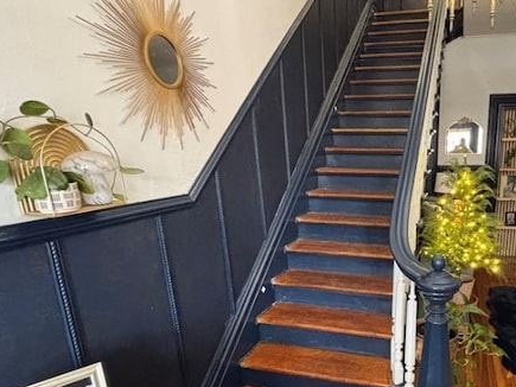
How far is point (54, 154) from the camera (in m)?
1.079
